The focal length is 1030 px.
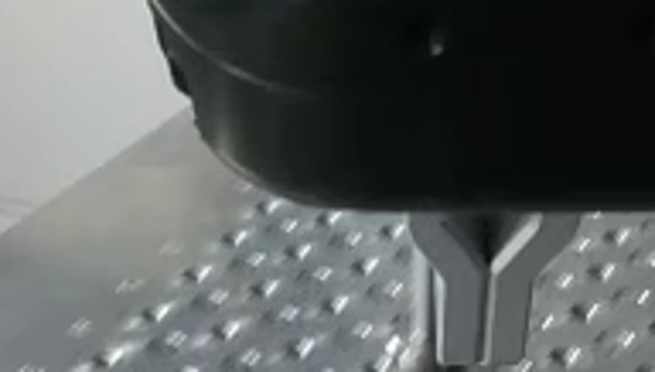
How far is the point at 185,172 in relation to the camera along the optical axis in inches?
13.08

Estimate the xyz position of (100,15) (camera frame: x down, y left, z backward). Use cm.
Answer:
(-23.2, 31.0, -148.1)

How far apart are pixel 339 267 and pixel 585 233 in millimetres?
71

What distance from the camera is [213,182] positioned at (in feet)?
1.067

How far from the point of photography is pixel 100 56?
151.5 centimetres

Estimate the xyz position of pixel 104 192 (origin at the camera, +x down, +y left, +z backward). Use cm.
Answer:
(0.2, 6.8, -32.1)

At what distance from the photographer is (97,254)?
0.289 m

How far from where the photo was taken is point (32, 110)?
5.330 feet

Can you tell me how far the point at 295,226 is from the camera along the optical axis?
29.9cm

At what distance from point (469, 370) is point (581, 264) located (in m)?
0.058

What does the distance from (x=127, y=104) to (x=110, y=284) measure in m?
1.287

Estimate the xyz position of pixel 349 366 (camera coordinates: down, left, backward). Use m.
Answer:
(0.042, -0.005, -0.240)

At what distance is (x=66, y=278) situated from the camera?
279mm

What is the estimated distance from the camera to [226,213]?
1.011ft

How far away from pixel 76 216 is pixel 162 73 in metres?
1.192

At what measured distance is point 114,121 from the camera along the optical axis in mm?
1558
